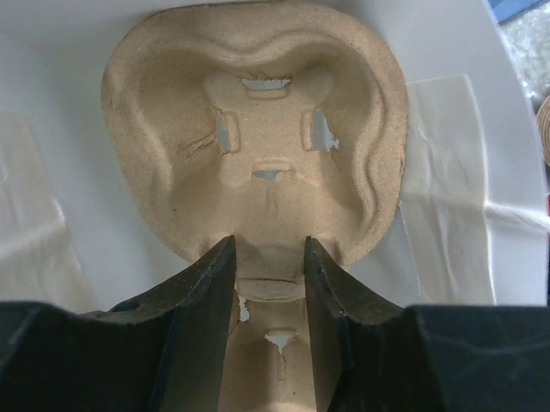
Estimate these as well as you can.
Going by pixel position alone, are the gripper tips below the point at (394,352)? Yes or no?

No

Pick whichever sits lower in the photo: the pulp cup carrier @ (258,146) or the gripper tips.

The gripper tips

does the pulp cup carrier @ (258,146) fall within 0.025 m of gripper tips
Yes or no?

No

